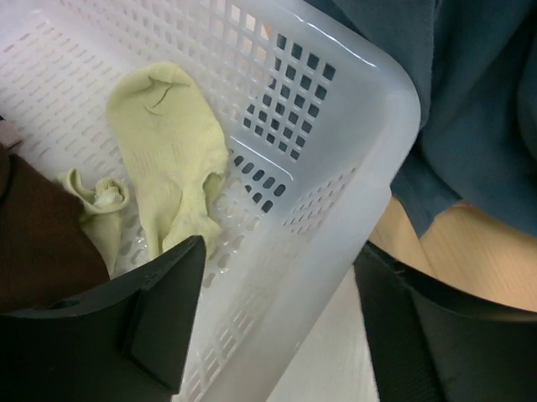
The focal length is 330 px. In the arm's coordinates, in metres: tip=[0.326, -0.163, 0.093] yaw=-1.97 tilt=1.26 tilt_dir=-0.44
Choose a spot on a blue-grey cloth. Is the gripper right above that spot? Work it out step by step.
Blue-grey cloth: pixel (466, 52)
Going straight down, the gripper lands at: (265, 267)
Gap right in the picture ≈ 0.080 m
Gap up in the picture ≈ 0.077 m
Picture right, in the arm's axes = (cos(yaw), sin(yaw)) = (cos(-1.97), sin(-1.97)) = (-0.389, -0.921)
Picture up, in the arm's axes = (-sin(yaw), cos(yaw)) = (0.921, -0.389)
Move = gap right × picture right + gap up × picture up = 0.080 × (-0.389, -0.921) + 0.077 × (0.921, -0.389) = (0.040, -0.104) m
New position = tip + move = (0.326, -0.163) + (0.040, -0.104) = (0.366, -0.267) m
Length of the move = √(0.040² + (-0.104)²) = 0.111 m
Lined up (within 0.02 m)? 0.111 ≥ 0.02, so no
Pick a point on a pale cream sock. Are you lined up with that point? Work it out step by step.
Pale cream sock: pixel (166, 129)
Going straight down, the gripper lands at: (265, 267)
Gap right in the picture ≈ -0.073 m
Gap up in the picture ≈ 0.098 m
Picture right, in the arm's axes = (cos(yaw), sin(yaw)) = (cos(-1.97), sin(-1.97)) = (-0.389, -0.921)
Picture up, in the arm's axes = (-sin(yaw), cos(yaw)) = (0.921, -0.389)
Move = gap right × picture right + gap up × picture up = -0.073 × (-0.389, -0.921) + 0.098 × (0.921, -0.389) = (0.119, 0.029) m
New position = tip + move = (0.326, -0.163) + (0.119, 0.029) = (0.445, -0.134) m
Length of the move = √(0.119² + 0.029²) = 0.122 m
Lined up (within 0.02 m)? 0.122 ≥ 0.02, so no
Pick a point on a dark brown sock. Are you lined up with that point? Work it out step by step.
Dark brown sock: pixel (51, 263)
Going straight down, the gripper lands at: (265, 267)
Gap right in the picture ≈ -0.120 m
Gap up in the picture ≈ -0.003 m
Picture right, in the arm's axes = (cos(yaw), sin(yaw)) = (cos(-1.97), sin(-1.97)) = (-0.389, -0.921)
Picture up, in the arm's axes = (-sin(yaw), cos(yaw)) = (0.921, -0.389)
Move = gap right × picture right + gap up × picture up = -0.120 × (-0.389, -0.921) + (-0.003) × (0.921, -0.389) = (0.044, 0.112) m
New position = tip + move = (0.326, -0.163) + (0.044, 0.112) = (0.370, -0.051) m
Length of the move = √(0.044² + 0.112²) = 0.120 m
Lined up (within 0.02 m)? 0.120 ≥ 0.02, so no
